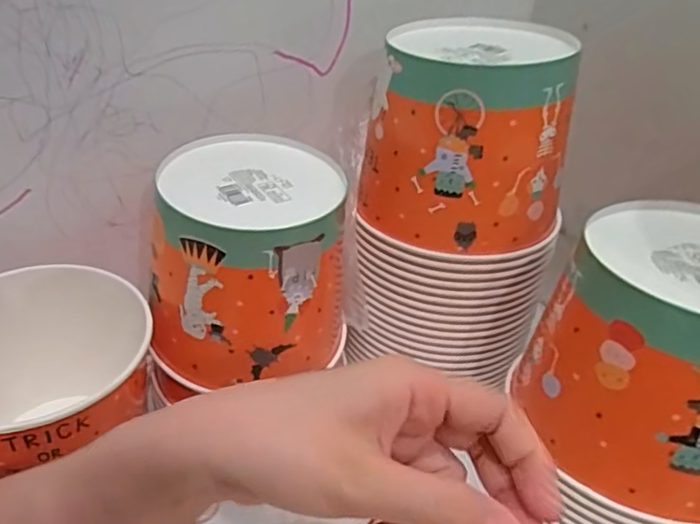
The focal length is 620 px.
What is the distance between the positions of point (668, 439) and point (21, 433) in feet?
1.191

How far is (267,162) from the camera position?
45.2 centimetres

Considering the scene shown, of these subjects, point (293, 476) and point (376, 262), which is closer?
point (293, 476)

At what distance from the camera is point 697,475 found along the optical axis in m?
0.376

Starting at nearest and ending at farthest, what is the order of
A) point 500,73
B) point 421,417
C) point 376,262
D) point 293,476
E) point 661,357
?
point 293,476 < point 421,417 < point 661,357 < point 500,73 < point 376,262

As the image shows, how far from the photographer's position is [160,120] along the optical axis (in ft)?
1.559

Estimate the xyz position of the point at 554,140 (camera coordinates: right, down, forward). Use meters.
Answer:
(0.135, -0.083, 0.450)

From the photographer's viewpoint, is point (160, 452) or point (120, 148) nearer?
point (160, 452)

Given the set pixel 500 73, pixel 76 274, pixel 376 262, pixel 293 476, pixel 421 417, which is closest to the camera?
pixel 293 476

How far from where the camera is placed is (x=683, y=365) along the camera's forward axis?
35.2 centimetres

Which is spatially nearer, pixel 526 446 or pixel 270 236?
pixel 526 446

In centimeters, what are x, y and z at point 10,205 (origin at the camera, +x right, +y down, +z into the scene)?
(-26.6, -4.4, 44.8)

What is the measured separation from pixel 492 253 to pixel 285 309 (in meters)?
0.160

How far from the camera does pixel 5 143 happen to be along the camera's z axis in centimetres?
42.3

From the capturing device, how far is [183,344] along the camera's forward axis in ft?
1.406

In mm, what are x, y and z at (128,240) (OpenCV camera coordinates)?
(-194, -19, 514)

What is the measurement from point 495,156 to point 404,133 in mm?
62

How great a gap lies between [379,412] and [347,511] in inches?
1.52

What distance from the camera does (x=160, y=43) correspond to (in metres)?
0.448

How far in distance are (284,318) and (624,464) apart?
0.215m

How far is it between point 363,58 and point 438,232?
0.177 m

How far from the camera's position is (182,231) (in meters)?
0.377

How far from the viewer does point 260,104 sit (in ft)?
1.676
